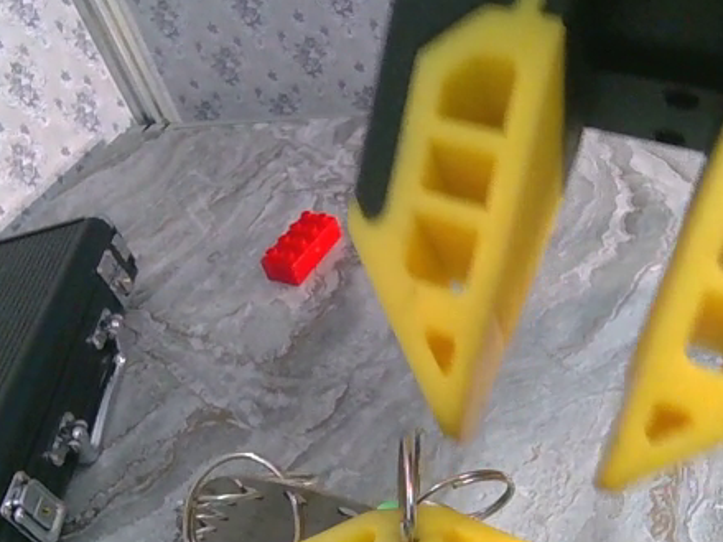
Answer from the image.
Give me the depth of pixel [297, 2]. 73.3 centimetres, roughly.
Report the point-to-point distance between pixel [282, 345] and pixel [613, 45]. 35.9 centimetres or so.
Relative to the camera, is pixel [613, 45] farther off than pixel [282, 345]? no
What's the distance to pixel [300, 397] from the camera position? Estimated at 40.8 centimetres.
